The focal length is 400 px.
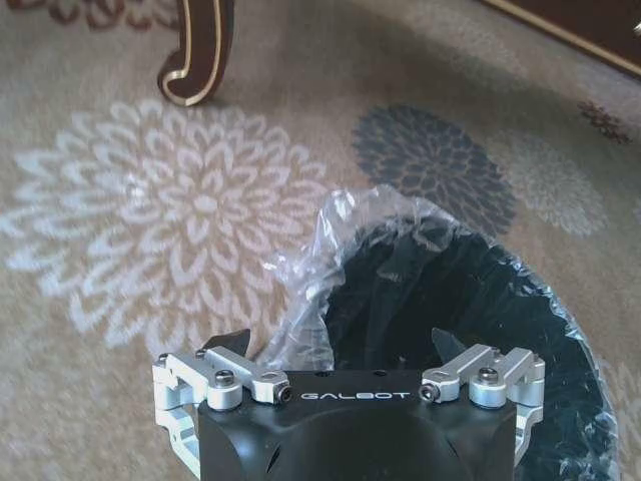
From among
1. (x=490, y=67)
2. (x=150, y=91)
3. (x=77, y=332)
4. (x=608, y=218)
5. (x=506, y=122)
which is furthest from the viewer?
(x=490, y=67)

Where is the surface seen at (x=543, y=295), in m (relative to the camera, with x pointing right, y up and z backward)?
(0.169, -0.037, -0.300)

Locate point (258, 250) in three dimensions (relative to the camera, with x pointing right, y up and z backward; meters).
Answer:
(-0.085, -0.005, -0.535)

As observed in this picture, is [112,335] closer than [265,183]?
Yes

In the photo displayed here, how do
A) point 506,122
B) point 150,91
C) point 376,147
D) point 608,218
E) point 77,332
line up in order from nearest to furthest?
1. point 77,332
2. point 150,91
3. point 376,147
4. point 608,218
5. point 506,122

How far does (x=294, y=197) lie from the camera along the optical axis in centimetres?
61.0

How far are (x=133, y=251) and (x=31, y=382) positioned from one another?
167mm

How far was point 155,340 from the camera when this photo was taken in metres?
0.425

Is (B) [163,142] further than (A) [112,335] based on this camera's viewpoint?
Yes

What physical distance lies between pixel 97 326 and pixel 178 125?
13.09 inches

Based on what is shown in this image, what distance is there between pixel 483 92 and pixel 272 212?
79.1 cm

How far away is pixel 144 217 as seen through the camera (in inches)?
19.67

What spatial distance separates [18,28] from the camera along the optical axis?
0.595m

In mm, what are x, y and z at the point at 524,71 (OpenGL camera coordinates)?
(654, 563, -1265)

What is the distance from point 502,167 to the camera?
883 millimetres

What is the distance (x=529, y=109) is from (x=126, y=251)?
111.7 centimetres

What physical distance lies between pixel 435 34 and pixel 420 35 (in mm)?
76

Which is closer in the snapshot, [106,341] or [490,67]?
[106,341]

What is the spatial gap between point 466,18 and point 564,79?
0.401m

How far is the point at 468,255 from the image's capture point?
0.311 meters

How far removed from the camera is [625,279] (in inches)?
32.21

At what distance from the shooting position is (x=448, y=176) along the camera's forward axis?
2.587ft

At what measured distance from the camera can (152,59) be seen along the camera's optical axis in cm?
66.5
